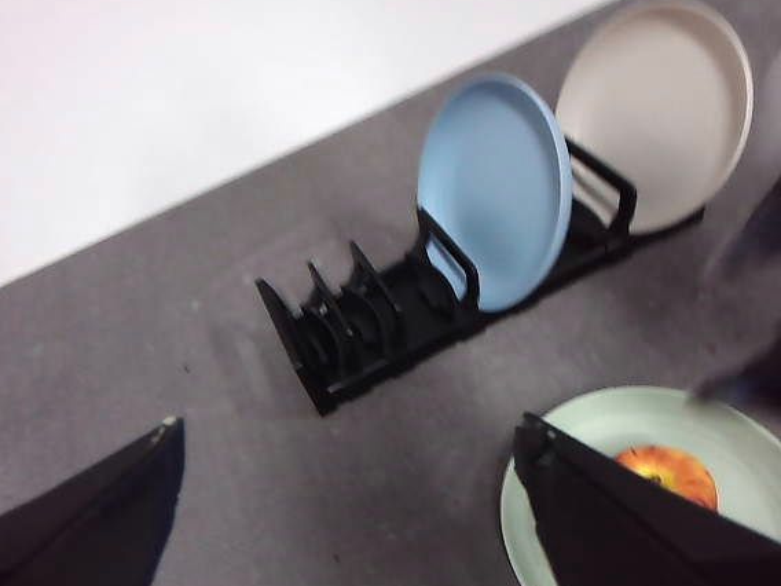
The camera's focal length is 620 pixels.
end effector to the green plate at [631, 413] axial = 12.2 inches
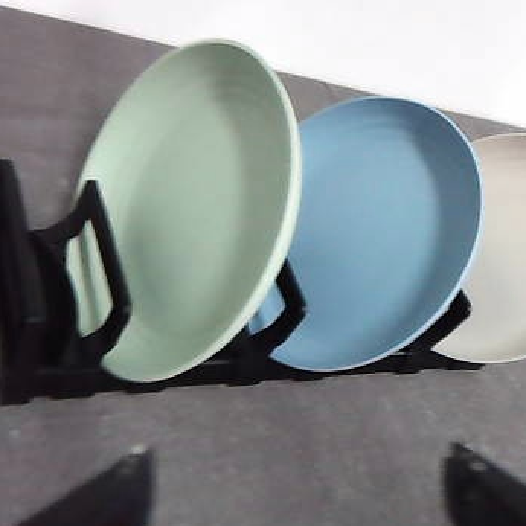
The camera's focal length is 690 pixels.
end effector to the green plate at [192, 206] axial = 12.4 inches
